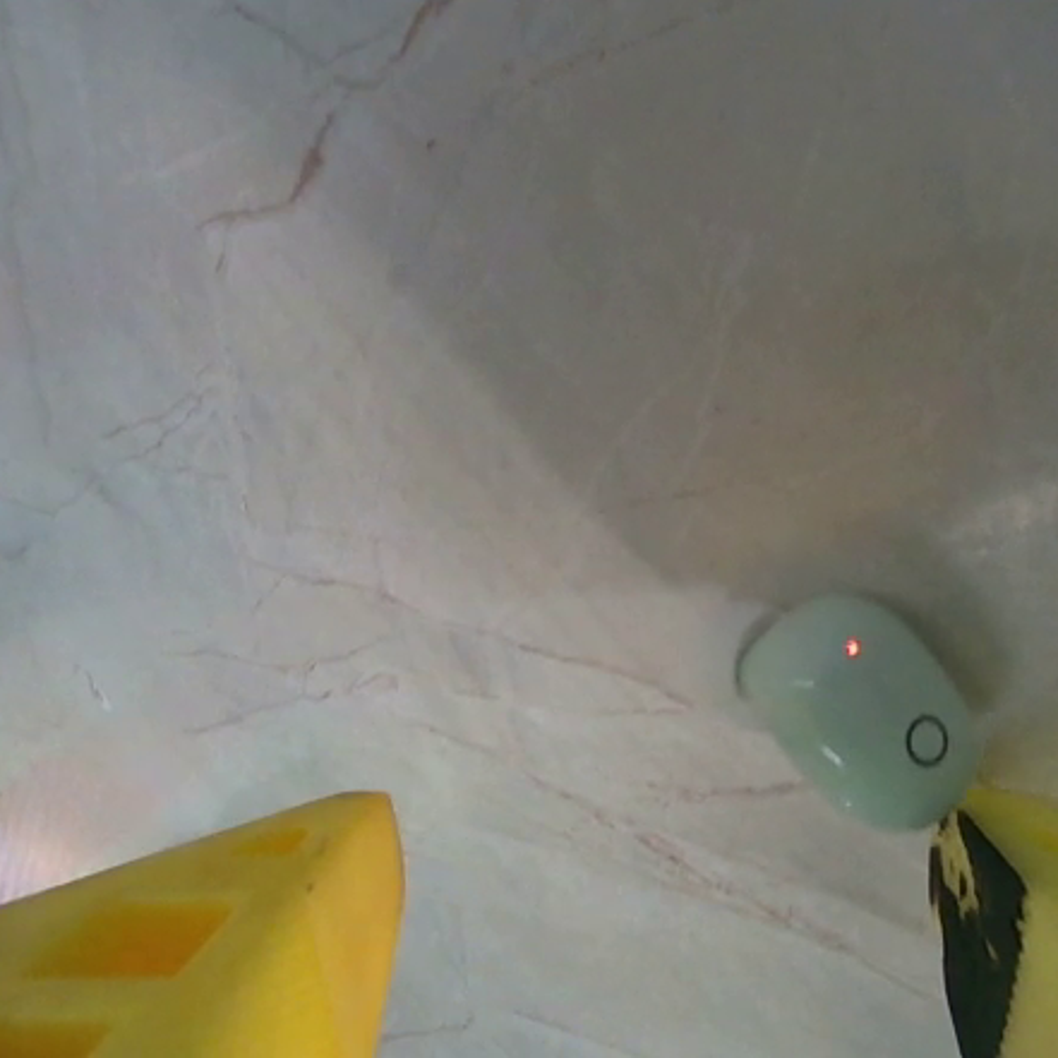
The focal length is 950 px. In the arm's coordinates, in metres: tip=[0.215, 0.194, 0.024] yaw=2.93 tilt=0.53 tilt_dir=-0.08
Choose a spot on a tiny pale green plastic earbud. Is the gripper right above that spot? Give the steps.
Tiny pale green plastic earbud: pixel (843, 684)
Where the gripper would land: (733, 740)
Error right in the image ≈ 0.013 m
Error up in the image ≈ 0.020 m
Image right, in the arm's axes = (cos(yaw), sin(yaw)) = (cos(2.93), sin(2.93)) = (-0.978, 0.210)
Image up, in the arm's axes = (-sin(yaw), cos(yaw)) = (-0.210, -0.978)
Move = error right × image right + error up × image up = 0.013 × (-0.978, 0.210) + 0.020 × (-0.210, -0.978) = (-0.017, -0.017) m
Target = tip + move = (0.215, 0.194) + (-0.017, -0.017) = (0.198, 0.177) m
Length of the move = √((-0.017)² + (-0.017)²) = 0.024 m
Lined up (within 0.02 m)? 0.024 ≥ 0.02, so no
